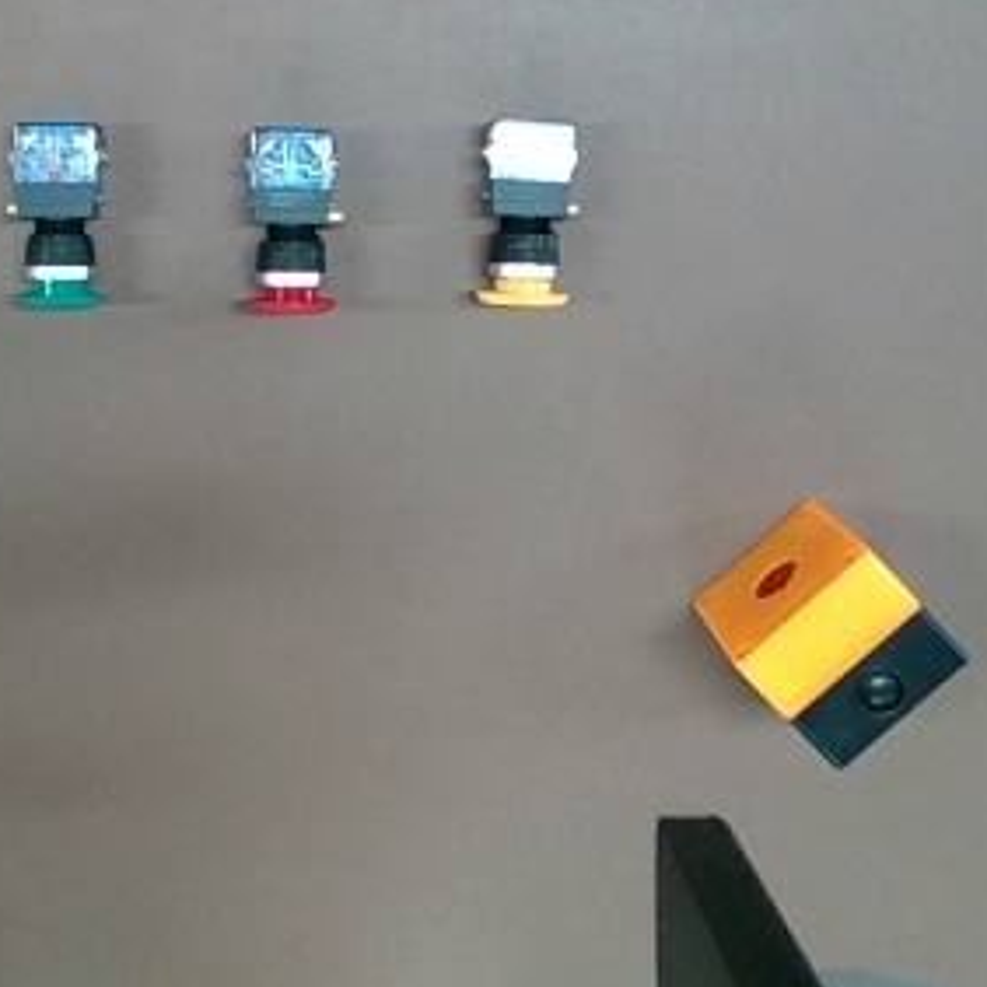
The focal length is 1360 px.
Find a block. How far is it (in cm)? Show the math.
Position in the image: (817, 624)
Endpoints: (753, 551), (902, 718)
Size in pixels = √((902 - 753)² + (718 - 551)²) = 224 px
Physical size ≈ 9.1 cm
Depth = focal length · physical size / size in pixels = 1360 · 9.1 / 224 = 55.2 cm
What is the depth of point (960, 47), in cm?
57.3
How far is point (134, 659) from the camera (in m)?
0.624
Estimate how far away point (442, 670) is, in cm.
62.4
